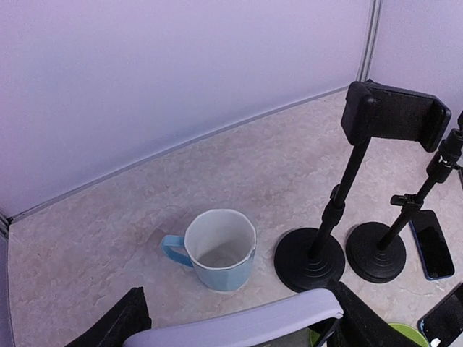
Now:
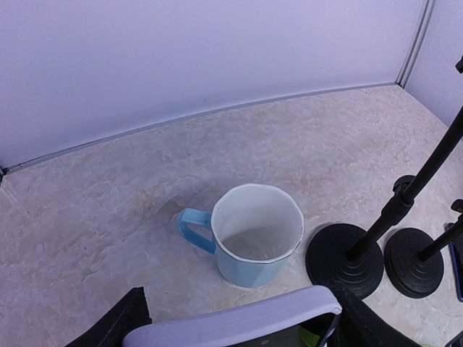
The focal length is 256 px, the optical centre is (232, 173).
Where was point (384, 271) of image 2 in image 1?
[346, 263]
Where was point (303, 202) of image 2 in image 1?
[268, 215]
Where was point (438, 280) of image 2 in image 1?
[401, 265]
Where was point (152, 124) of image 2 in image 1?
[133, 163]
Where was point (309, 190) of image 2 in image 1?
[273, 203]
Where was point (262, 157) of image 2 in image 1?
[230, 181]
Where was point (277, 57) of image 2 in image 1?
[234, 86]
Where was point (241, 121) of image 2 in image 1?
[210, 149]
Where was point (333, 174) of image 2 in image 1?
[294, 185]
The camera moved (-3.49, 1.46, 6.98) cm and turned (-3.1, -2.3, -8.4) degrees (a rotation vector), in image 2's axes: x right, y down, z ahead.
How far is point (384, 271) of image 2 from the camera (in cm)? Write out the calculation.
Same point in image 1: (346, 263)
Lens distortion: too large to triangulate
Estimated depth ≈ 29.5 cm
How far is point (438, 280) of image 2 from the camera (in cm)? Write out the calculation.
Same point in image 1: (401, 265)
Lens distortion: too large to triangulate
Estimated depth ≈ 26.4 cm
